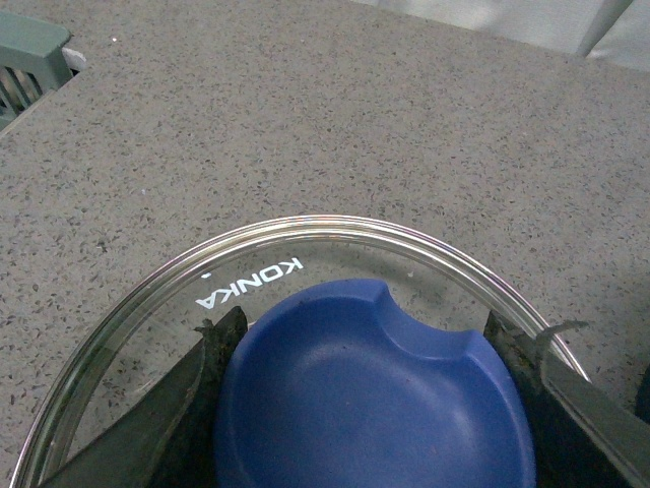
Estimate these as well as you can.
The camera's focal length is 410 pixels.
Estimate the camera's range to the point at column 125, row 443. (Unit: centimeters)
about 6.1 centimeters
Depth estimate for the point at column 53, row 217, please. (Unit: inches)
about 7.3 inches
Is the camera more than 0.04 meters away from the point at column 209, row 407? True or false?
true
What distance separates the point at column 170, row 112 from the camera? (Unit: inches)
about 9.4 inches
